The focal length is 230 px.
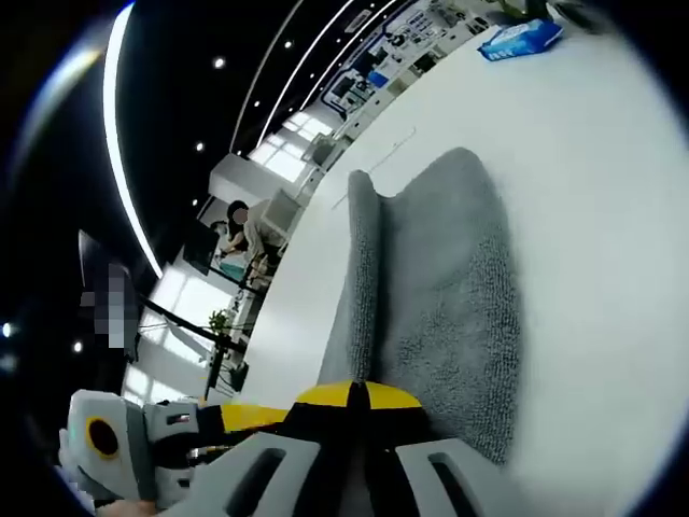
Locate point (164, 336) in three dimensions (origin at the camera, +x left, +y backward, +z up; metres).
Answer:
(3.130, -2.659, -1.031)

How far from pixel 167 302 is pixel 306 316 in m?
3.903

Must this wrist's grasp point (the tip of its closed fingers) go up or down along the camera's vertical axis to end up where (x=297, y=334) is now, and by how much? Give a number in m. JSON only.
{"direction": "down", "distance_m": 0.041}

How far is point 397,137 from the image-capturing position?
1.396 ft

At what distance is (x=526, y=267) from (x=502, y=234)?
0.086ft

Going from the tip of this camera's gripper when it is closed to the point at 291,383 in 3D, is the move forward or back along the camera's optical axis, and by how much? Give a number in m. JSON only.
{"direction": "forward", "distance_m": 0.147}

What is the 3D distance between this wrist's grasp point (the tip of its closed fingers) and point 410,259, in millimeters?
80

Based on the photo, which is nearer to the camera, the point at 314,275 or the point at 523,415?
the point at 523,415

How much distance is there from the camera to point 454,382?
9.7cm

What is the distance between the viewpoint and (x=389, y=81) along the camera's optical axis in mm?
2041

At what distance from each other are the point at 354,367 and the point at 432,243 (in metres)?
0.098

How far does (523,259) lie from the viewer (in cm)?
10.1

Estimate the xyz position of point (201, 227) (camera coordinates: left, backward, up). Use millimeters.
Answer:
(1240, -1520, 377)

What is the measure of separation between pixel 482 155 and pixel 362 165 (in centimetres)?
44.2

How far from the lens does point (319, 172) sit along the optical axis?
9.121 ft

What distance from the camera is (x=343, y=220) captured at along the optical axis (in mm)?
429

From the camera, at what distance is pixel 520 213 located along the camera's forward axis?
11.2cm

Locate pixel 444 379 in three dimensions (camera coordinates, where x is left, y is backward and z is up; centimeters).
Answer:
(-4.6, -10.2, -5.5)

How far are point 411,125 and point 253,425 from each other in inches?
20.49

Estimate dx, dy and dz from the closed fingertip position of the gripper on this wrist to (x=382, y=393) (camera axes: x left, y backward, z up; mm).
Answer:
(-1, 37, 2)

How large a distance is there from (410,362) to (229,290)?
3.774 metres

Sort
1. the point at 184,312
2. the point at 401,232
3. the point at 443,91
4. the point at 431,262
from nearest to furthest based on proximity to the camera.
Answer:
the point at 431,262, the point at 401,232, the point at 443,91, the point at 184,312

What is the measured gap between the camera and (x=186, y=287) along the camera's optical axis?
9.876 ft

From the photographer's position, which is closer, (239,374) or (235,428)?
(235,428)

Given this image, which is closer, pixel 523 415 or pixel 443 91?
pixel 523 415

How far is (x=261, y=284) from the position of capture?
6.465ft

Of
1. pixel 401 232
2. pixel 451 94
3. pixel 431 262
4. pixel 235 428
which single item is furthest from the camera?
pixel 451 94
